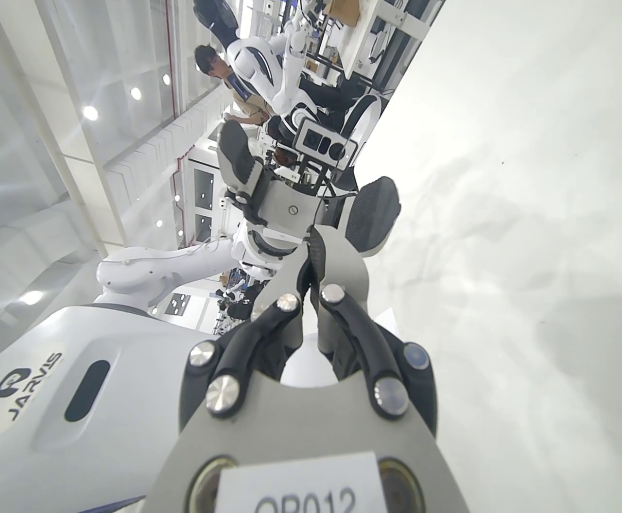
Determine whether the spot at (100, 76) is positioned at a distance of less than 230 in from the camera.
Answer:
yes
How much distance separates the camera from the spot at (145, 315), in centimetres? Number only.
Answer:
42.2
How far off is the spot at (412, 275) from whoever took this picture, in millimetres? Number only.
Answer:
277
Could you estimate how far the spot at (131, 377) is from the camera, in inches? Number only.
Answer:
12.5
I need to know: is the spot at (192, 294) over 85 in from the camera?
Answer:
yes
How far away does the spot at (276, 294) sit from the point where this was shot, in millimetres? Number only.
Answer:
92
